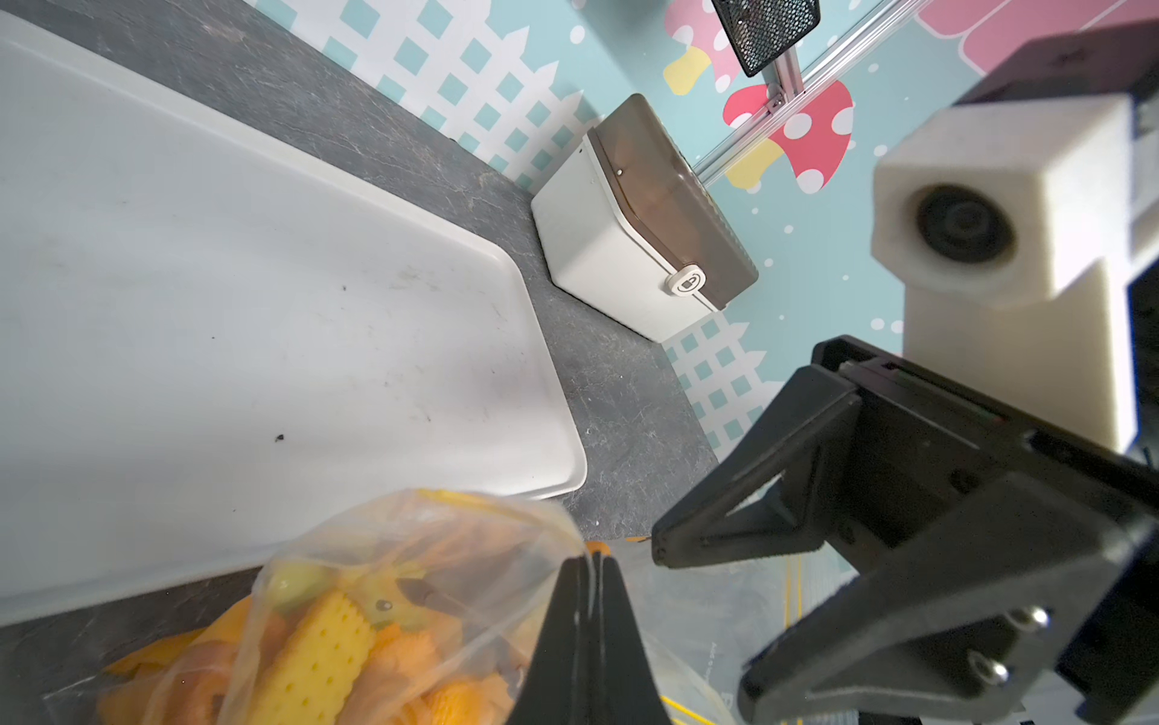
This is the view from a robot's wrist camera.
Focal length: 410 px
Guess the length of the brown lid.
328 mm
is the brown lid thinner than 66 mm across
no
